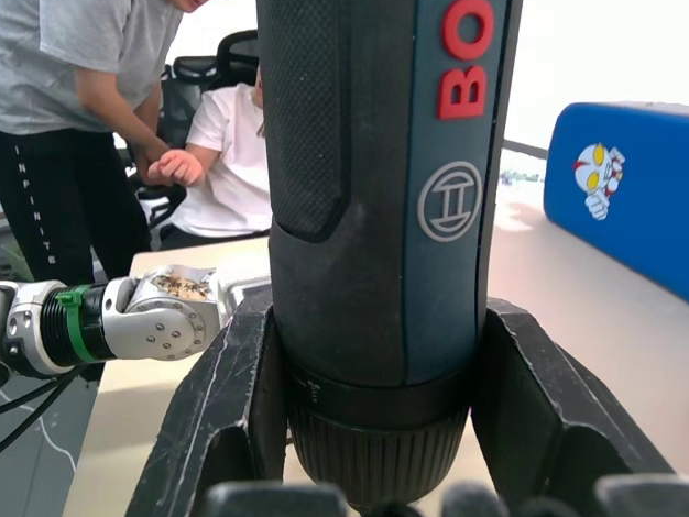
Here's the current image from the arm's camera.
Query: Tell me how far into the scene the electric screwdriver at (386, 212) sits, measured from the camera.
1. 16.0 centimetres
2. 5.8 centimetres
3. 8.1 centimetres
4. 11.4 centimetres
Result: 2. 5.8 centimetres
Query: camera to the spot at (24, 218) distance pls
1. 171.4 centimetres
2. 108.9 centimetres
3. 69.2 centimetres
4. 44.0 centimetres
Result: 2. 108.9 centimetres
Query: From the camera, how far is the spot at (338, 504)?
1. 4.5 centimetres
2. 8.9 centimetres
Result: 1. 4.5 centimetres
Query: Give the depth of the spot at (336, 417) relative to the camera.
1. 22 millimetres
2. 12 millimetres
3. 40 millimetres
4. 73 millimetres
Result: 4. 73 millimetres
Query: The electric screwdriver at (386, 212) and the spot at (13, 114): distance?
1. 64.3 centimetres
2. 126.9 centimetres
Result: 2. 126.9 centimetres
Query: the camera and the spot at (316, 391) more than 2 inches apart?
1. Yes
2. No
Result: 1. Yes
